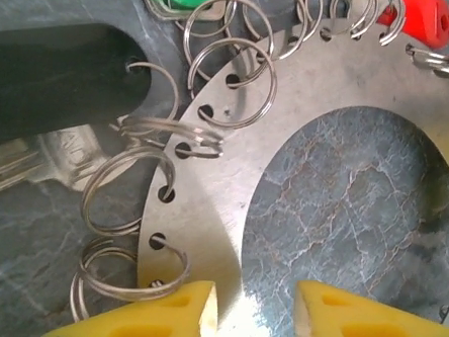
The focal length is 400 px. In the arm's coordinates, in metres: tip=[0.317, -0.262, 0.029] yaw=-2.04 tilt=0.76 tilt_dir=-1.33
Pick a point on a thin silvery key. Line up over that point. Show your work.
Thin silvery key: pixel (65, 156)
Spot straight below the gripper: (223, 283)
Gap right in the picture ≈ -0.037 m
Gap up in the picture ≈ 0.034 m
Picture right, in the arm's axes = (cos(yaw), sin(yaw)) = (cos(-2.04), sin(-2.04)) = (-0.452, -0.892)
Picture up, in the arm's axes = (-sin(yaw), cos(yaw)) = (0.892, -0.452)
Move = gap right × picture right + gap up × picture up = -0.037 × (-0.452, -0.892) + 0.034 × (0.892, -0.452) = (0.047, 0.018) m
Goal = tip + move = (0.317, -0.262) + (0.047, 0.018) = (0.364, -0.244) m
Distance to move = √(0.047² + 0.018²) = 0.050 m
Lined up before the move (within 0.02 m)? 0.050 ≥ 0.02, so no
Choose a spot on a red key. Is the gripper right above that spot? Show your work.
Red key: pixel (429, 21)
Spot straight below the gripper: (223, 283)
Gap right in the picture ≈ 0.088 m
Gap up in the picture ≈ 0.084 m
Picture right, in the arm's axes = (cos(yaw), sin(yaw)) = (cos(-2.04), sin(-2.04)) = (-0.452, -0.892)
Picture up, in the arm's axes = (-sin(yaw), cos(yaw)) = (0.892, -0.452)
Move = gap right × picture right + gap up × picture up = 0.088 × (-0.452, -0.892) + 0.084 × (0.892, -0.452) = (0.035, -0.116) m
Goal = tip + move = (0.317, -0.262) + (0.035, -0.116) = (0.352, -0.378) m
Distance to move = √(0.035² + (-0.116)²) = 0.121 m
Lined up (within 0.02 m)? 0.121 ≥ 0.02, so no
